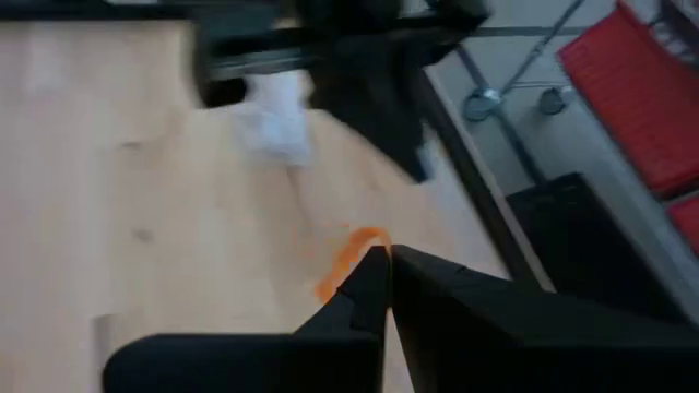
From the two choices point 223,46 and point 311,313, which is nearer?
point 223,46

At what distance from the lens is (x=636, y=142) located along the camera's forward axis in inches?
38.48

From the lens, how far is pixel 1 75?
333mm

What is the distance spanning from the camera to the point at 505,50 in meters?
1.784

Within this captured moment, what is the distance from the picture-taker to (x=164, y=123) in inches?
13.71

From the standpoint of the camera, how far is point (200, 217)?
312mm

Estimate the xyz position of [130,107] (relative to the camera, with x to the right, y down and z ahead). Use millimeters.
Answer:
(-219, -90, 348)

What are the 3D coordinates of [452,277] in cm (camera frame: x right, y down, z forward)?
(2.1, 1.7, 7.4)

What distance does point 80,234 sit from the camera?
284mm

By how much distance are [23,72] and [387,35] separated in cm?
37.2

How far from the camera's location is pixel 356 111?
19.9 cm

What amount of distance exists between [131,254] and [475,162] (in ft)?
1.136

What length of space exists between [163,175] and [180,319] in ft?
0.434

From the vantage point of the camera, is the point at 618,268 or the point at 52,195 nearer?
the point at 52,195

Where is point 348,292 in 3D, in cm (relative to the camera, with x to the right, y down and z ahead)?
(0.0, 2.0, 7.4)

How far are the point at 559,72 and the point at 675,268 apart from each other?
69.9 cm

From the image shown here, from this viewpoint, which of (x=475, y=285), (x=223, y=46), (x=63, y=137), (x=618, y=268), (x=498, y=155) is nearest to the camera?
(x=475, y=285)

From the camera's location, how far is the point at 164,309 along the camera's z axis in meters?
0.272

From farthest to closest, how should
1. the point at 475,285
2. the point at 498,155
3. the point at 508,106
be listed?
the point at 508,106, the point at 498,155, the point at 475,285

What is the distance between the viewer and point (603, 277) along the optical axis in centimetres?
55.6

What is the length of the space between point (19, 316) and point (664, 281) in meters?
0.826

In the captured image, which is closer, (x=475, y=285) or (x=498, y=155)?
(x=475, y=285)

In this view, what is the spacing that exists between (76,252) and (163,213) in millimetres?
68
